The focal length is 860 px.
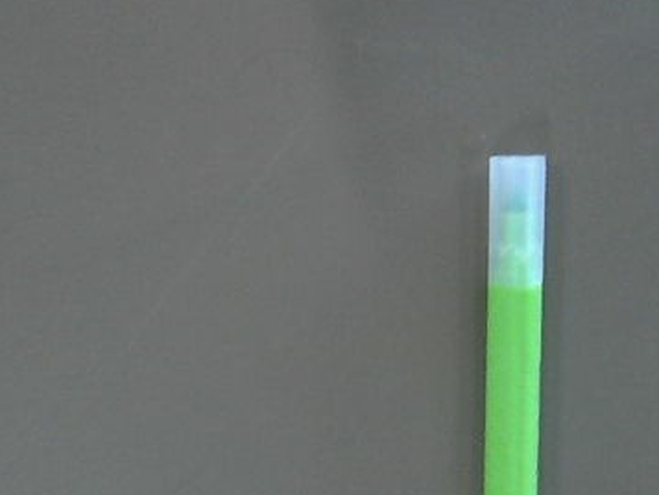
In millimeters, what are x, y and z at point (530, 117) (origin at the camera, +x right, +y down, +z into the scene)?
(59, -38, 250)

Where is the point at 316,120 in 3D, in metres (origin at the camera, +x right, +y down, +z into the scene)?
(-0.004, -0.036, 0.242)

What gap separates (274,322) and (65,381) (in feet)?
0.199

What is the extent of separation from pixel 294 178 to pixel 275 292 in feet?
0.109

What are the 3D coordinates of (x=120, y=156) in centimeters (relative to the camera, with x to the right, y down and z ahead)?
(-5.7, -2.5, 23.6)

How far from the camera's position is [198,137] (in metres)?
0.239

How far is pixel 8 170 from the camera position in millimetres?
233

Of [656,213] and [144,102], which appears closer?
[144,102]

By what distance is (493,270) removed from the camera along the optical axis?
0.817 feet

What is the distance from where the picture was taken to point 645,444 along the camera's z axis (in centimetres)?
26.7

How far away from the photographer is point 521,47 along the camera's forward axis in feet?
0.810

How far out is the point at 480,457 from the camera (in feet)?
0.857

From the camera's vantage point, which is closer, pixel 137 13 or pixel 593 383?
pixel 137 13

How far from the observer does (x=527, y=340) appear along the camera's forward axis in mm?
250

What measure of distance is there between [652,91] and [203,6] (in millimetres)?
132

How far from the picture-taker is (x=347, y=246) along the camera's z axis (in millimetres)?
248

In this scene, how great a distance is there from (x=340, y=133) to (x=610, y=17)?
8.6 cm

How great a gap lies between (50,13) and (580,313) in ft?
0.569

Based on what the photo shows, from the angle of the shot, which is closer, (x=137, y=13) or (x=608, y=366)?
(x=137, y=13)

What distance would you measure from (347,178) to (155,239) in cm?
5.7

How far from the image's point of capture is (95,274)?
240 millimetres
